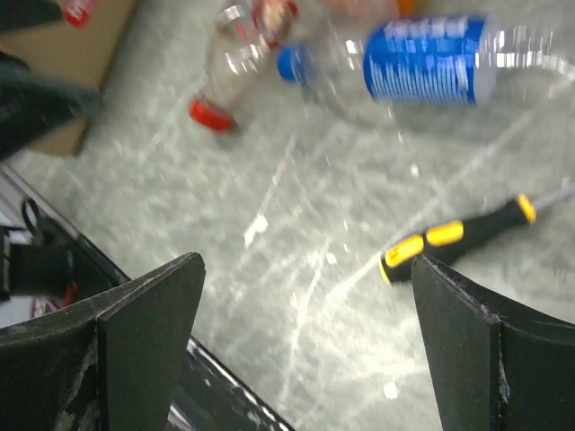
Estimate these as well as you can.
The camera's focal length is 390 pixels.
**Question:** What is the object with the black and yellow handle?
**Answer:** A screwdriver.

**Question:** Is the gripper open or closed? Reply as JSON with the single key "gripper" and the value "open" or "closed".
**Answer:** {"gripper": "open"}

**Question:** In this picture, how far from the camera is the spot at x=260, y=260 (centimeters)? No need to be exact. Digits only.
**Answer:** 35

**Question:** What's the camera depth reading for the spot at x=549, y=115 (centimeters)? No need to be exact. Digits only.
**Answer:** 24

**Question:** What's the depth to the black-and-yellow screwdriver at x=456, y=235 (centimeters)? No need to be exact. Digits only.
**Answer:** 24

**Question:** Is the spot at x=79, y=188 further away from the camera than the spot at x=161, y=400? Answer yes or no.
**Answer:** Yes.

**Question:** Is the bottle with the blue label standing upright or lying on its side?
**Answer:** It is lying on its side.

